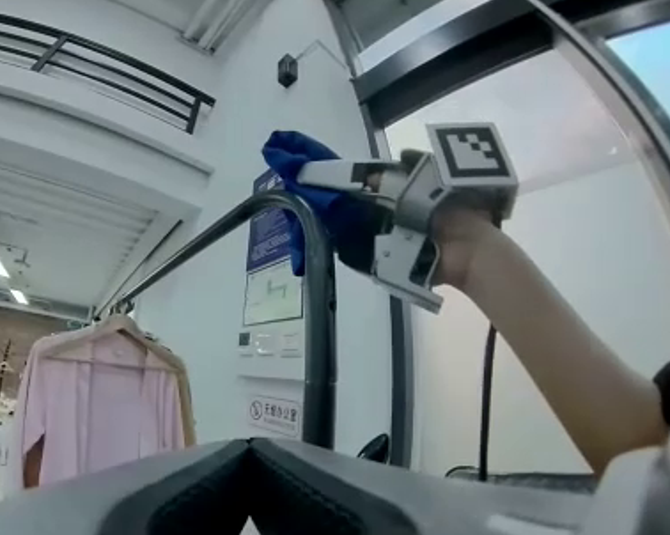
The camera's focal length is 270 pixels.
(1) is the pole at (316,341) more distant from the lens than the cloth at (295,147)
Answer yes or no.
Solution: No
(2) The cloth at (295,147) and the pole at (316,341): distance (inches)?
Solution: 8.0 inches
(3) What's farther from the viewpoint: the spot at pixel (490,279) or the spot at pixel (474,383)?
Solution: The spot at pixel (474,383)
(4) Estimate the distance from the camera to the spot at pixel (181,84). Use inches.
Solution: 78.1 inches
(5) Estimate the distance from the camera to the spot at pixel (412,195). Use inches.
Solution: 8.7 inches
